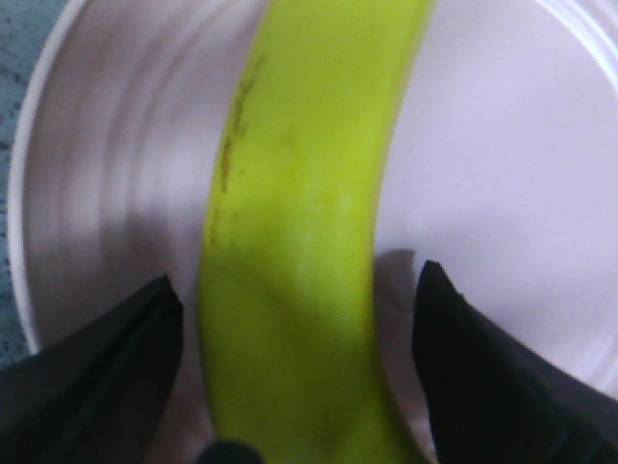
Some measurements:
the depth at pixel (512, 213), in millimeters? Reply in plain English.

Pixel (512, 213) sits 141 mm from the camera.

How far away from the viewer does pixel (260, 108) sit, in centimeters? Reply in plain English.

From where the picture was taken, pixel (260, 108) is about 9.7 cm away.

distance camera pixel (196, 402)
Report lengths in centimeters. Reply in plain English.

From where the picture was taken, pixel (196, 402) is about 12.4 cm away.

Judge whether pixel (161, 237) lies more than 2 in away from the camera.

yes

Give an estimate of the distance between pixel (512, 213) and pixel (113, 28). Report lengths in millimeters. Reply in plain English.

The estimated distance from pixel (113, 28) to pixel (512, 213) is 118 mm.

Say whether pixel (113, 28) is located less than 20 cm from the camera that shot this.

yes

